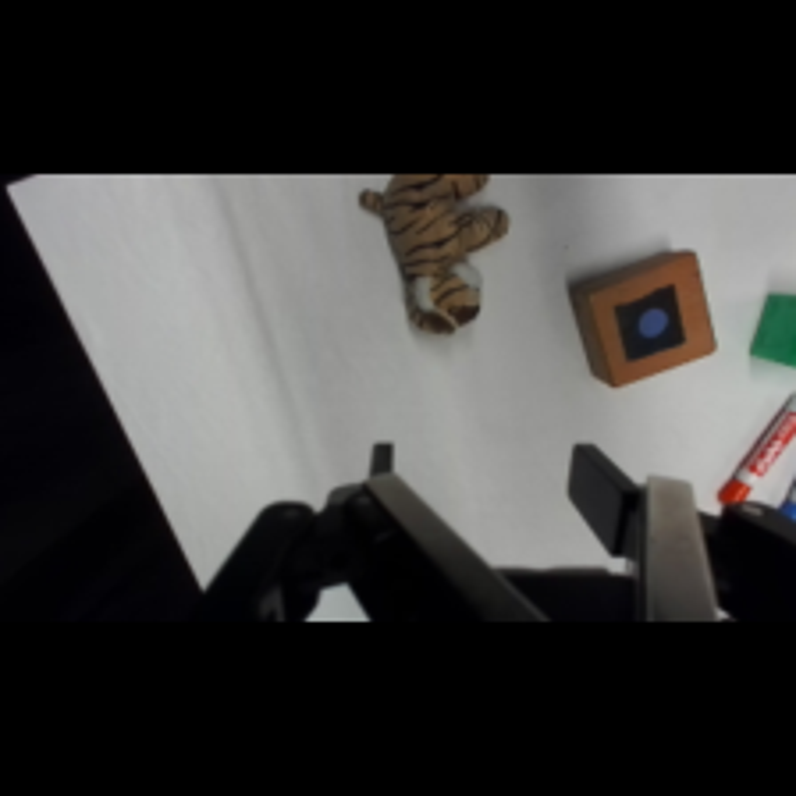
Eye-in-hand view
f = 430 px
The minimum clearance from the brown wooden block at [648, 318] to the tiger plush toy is 73 millimetres.
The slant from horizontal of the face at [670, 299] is 1°.
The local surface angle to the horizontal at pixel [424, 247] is 25°.
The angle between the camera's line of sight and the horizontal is 74°.
